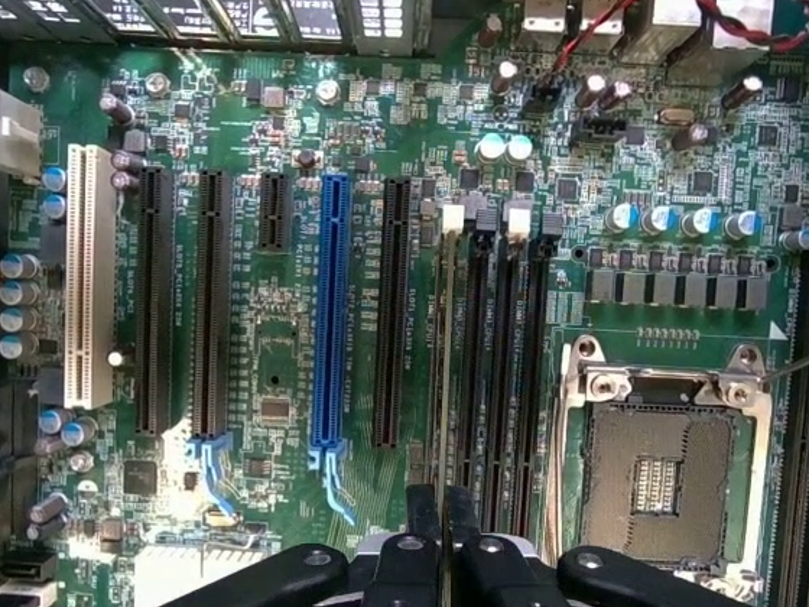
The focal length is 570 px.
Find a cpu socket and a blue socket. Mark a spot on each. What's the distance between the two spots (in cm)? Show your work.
Cpu socket: at (659, 480), depth ≈ 19.7 cm
Blue socket: at (331, 321), depth ≈ 18.9 cm
Gap in the image plane ≈ 12.6 cm
Depth gap = 19.7 - 18.9 = 0.8 cm
Straight-line distance = √(gap in the image plane² + depth gap²) = √(12.6² + 0.8²) = 12.6 cm
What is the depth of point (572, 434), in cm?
19.7
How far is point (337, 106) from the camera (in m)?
0.191
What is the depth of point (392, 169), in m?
0.192
